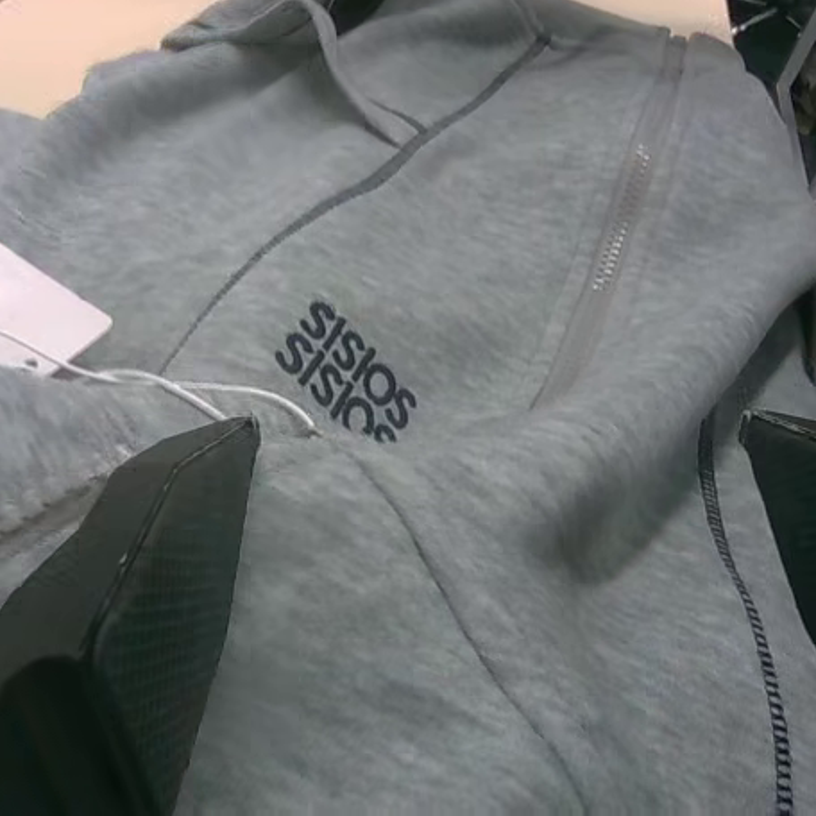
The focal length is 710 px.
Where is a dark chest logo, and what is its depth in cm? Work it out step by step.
Position in the image: (348, 369)
Edges: (295, 325), (403, 433)
Span in the image = sqrt((403 - 295)^2 + (433 - 325)^2) = 153 px
Real span ≈ 3.4 cm
Distance from the camera = focal length * real span / span in the image = 710 * 3.4 / 153 = 15.8 cm
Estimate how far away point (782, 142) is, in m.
0.24
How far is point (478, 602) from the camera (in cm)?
9.5
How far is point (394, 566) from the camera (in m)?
0.10
